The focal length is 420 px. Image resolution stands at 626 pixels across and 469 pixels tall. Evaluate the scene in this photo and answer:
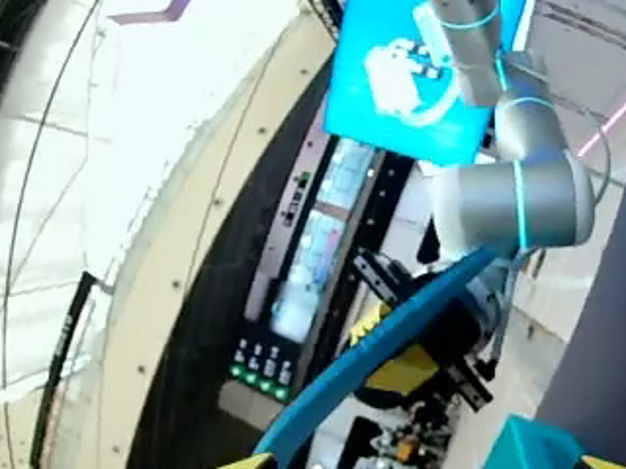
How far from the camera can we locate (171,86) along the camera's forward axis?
482.4cm

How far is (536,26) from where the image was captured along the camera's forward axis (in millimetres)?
3156

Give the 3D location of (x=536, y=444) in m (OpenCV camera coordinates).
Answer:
(0.324, 0.312, 0.491)

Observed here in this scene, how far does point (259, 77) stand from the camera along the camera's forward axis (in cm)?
585.3

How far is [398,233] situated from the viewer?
674.4cm

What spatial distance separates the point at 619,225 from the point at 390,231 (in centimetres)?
601.5

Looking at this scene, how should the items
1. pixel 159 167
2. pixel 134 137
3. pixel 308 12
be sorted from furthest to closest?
pixel 308 12
pixel 159 167
pixel 134 137

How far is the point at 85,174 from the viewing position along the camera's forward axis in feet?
14.568

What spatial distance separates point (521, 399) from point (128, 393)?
17.197 feet

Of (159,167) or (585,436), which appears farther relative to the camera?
(159,167)

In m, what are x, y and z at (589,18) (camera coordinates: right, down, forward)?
(2.160, -2.030, 2.653)

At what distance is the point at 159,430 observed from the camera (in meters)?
5.935

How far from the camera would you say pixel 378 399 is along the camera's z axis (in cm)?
29.4

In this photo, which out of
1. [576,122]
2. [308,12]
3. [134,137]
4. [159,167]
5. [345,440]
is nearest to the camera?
[576,122]

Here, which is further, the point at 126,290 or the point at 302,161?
the point at 302,161

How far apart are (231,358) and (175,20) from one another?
5982 mm

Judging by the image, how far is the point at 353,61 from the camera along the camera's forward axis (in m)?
1.557

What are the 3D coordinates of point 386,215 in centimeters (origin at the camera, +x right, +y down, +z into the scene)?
(119.0, -30.9, 672.6)

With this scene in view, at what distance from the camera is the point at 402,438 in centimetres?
627.7

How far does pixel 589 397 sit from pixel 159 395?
6.406 metres

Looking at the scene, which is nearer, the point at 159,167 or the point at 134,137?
the point at 134,137

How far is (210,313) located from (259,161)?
8.087 ft

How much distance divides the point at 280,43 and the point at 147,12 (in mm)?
4254
